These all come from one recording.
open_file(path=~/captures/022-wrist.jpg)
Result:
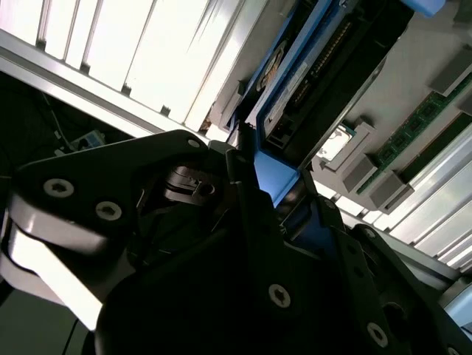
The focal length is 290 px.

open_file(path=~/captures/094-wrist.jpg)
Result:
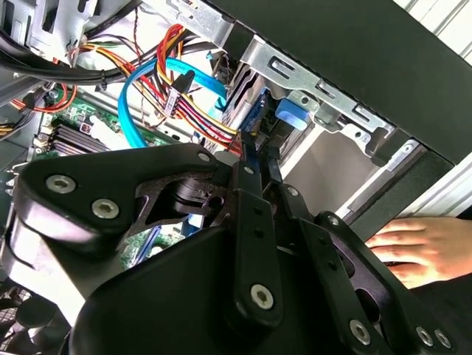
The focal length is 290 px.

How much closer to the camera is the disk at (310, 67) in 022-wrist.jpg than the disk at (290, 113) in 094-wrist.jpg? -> 28 mm
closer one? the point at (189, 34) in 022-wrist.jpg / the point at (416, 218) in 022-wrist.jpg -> the point at (189, 34) in 022-wrist.jpg
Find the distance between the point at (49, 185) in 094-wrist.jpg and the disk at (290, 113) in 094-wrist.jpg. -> 111 mm
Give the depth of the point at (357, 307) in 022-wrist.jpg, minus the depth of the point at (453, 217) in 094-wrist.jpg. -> -329 mm
